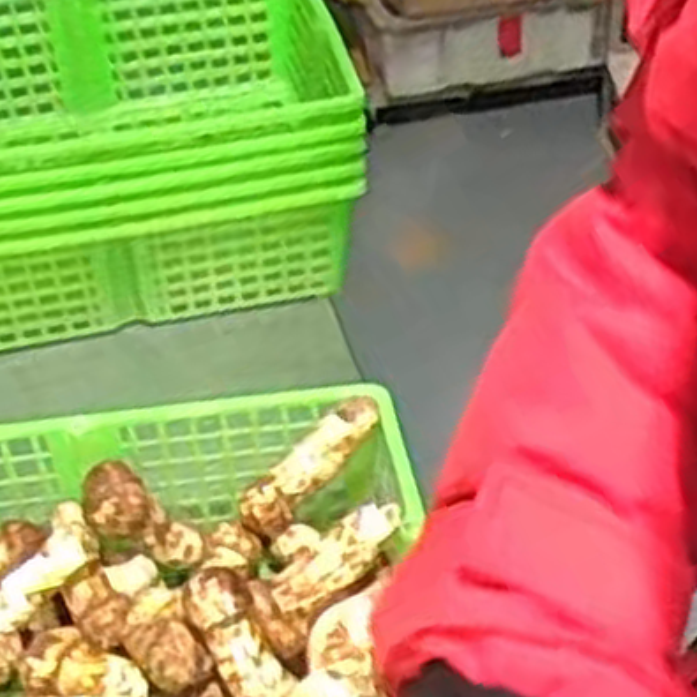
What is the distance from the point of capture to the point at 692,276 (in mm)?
388

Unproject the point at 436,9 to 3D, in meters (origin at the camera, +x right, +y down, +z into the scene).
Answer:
(0.137, -0.524, 2.016)

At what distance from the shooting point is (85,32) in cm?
95.5

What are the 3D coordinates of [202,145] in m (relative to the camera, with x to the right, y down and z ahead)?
(-0.089, -0.124, 0.795)

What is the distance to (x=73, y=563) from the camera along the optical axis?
0.675 m

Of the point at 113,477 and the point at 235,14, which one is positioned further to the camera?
the point at 235,14

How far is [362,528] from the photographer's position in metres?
0.635

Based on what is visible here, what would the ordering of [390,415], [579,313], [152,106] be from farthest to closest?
[152,106] → [390,415] → [579,313]

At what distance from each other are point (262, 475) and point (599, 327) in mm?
376

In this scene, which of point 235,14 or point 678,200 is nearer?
point 678,200

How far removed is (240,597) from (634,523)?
0.922 ft

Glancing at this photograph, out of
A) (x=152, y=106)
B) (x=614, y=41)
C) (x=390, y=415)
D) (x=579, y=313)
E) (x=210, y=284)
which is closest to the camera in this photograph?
(x=579, y=313)

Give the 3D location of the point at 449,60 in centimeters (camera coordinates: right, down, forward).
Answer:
(15.9, -45.4, 205.5)

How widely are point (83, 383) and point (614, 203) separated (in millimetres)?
550

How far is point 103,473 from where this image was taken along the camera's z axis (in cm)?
68.5

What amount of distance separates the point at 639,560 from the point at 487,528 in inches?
1.77

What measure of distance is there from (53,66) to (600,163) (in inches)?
59.10

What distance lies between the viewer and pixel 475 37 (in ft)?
6.737

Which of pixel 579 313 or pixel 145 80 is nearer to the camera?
pixel 579 313

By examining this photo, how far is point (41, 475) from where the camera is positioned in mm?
721

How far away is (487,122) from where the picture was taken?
2.171 m

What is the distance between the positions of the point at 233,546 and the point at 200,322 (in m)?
0.231

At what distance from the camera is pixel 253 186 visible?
0.824 meters
